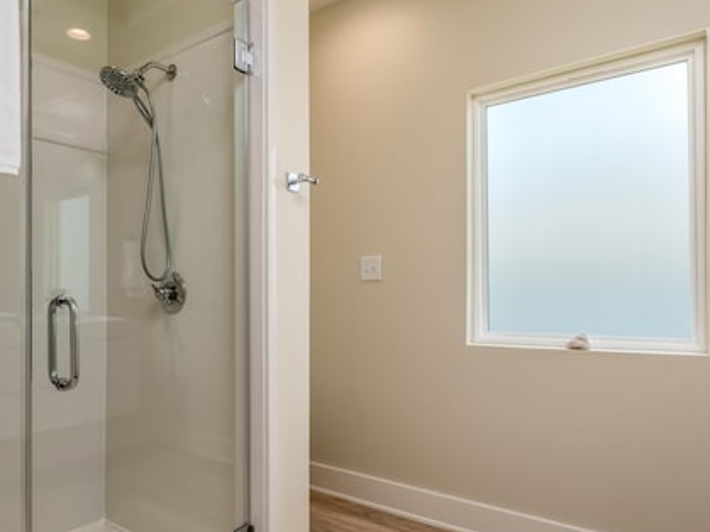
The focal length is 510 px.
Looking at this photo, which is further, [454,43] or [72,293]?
[454,43]

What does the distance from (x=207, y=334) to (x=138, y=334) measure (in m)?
0.39

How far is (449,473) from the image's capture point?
96.7 inches

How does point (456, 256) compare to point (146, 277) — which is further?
point (456, 256)

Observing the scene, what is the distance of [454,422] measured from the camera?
8.09 feet

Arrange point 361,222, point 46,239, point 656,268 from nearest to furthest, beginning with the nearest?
point 46,239 → point 656,268 → point 361,222

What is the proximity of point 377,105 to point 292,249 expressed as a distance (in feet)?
4.16

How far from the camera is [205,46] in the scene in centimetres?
184

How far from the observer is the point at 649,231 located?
2201mm

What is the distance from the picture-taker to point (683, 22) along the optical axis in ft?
6.91

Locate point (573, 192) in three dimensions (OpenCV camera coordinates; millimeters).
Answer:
(926, -313, 2371)

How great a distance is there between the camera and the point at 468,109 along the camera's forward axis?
2519 millimetres

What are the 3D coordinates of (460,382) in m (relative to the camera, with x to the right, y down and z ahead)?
(0.48, 0.55, 2.47)

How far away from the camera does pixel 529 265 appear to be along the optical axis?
2.45 metres

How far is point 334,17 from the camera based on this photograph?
2918 mm

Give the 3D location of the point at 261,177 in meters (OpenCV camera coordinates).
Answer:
(-0.32, -0.30, 1.70)

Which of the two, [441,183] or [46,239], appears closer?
[46,239]

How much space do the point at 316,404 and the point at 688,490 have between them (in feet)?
5.52

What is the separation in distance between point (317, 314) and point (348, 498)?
101 centimetres

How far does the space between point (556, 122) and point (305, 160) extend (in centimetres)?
121

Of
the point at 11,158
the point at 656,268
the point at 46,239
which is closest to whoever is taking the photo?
the point at 11,158

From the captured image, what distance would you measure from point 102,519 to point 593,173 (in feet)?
8.42

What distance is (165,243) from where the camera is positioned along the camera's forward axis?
1.95 metres
